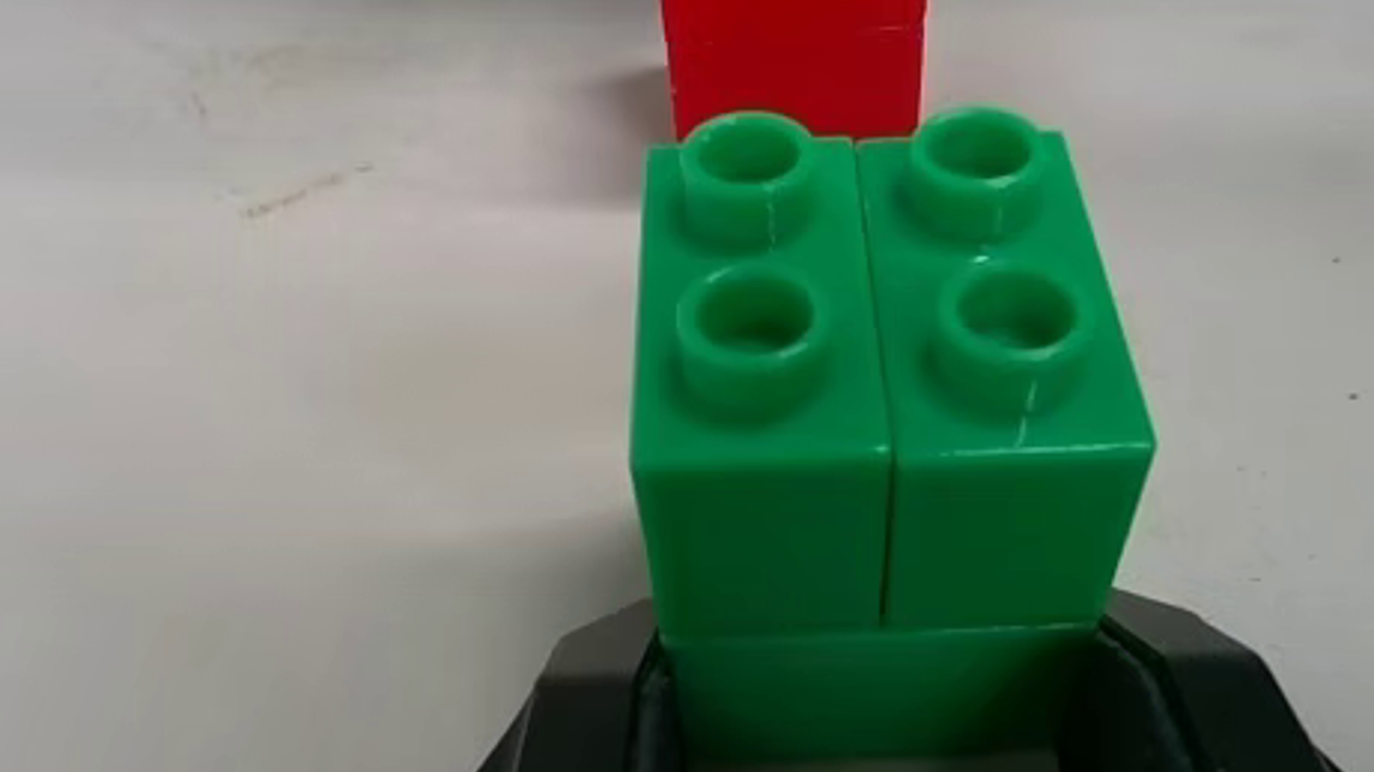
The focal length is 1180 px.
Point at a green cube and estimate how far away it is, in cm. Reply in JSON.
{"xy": [764, 439], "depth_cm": 7.6}
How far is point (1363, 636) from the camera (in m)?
0.10
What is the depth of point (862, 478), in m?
0.08
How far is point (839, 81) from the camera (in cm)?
13.5
